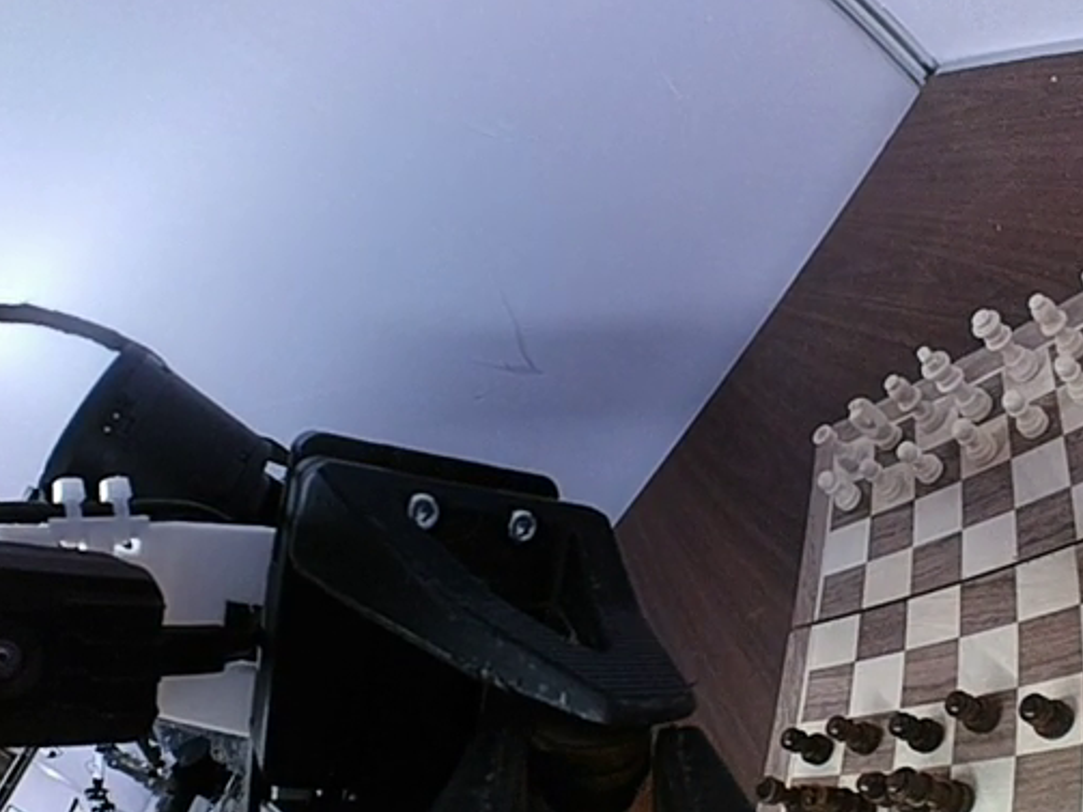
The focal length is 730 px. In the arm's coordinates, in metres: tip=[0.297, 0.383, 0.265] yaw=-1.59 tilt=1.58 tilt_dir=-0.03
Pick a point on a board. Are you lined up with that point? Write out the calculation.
Board: at (1075, 569)
Where the gripper would land if it went straight down: (587, 761)
Offset right in the image: about 0.057 m
Offset up in the image: about 0.133 m
Image right, in the arm's axes = (cos(yaw), sin(yaw)) = (cos(-1.59), sin(-1.59)) = (-0.019, -1.000)
Image up, in the arm's axes = (-sin(yaw), cos(yaw)) = (1.000, -0.019)
Move = offset right * image right + offset up * image up = 0.057 * (-0.019, -1.000) + 0.133 * (1.000, -0.019) = (0.132, -0.060) m
Target = tip + move = (0.297, 0.383) + (0.132, -0.060) = (0.429, 0.323) m
Length of the move = sqrt(0.132^2 + (-0.060)^2) = 0.145 m
Lined up (within 0.02 m)? 0.145 >= 0.02, so no
